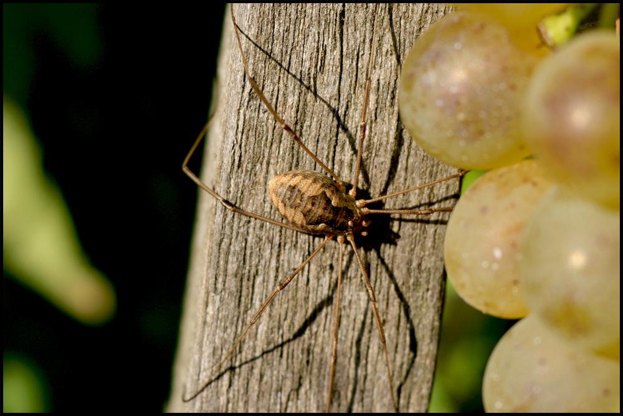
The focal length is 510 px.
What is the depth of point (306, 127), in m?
0.071
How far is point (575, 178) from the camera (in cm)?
4.5
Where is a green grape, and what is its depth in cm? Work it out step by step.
Position in the image: (573, 269)
Opposite edges: (559, 188), (588, 347)
Size in pixels = sqrt((588 - 559)^2 + (347 - 188)^2) = 162 px
Real size ≈ 1.5 cm
Distance = focal length * real size / size in pixels = 510 * 1.5 / 162 = 4.7 cm
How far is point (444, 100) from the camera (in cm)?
5.4
